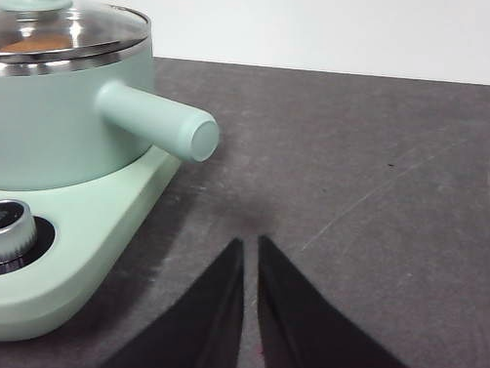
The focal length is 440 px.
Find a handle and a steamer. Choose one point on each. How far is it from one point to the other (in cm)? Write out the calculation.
Handle: pixel (157, 121), depth ≈ 25.4 cm
Steamer: pixel (26, 123), depth ≈ 27.1 cm
Offset across the image ≈ 8.3 cm
Depth offset = 27.1 - 25.4 = 1.7 cm
Straight-line distance = sqrt(offset across the image^2 + depth offset^2) = sqrt(8.3^2 + 1.7^2) = 8.5 cm
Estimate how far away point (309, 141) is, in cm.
49.8
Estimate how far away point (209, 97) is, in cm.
60.4
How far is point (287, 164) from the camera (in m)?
0.45
